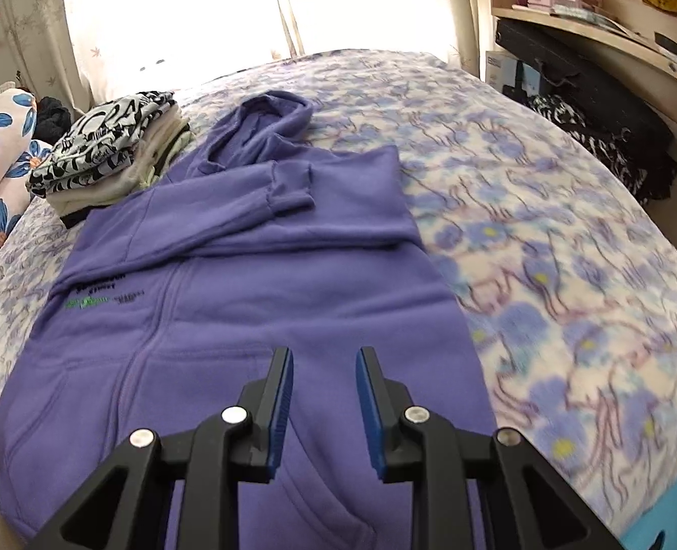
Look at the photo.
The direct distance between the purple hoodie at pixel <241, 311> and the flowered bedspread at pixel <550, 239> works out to 314 millimeters.
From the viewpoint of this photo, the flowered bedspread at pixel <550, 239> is 271 millimeters away.
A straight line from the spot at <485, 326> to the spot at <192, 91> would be 1310 millimeters long.
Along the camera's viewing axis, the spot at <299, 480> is 138 millimeters out.
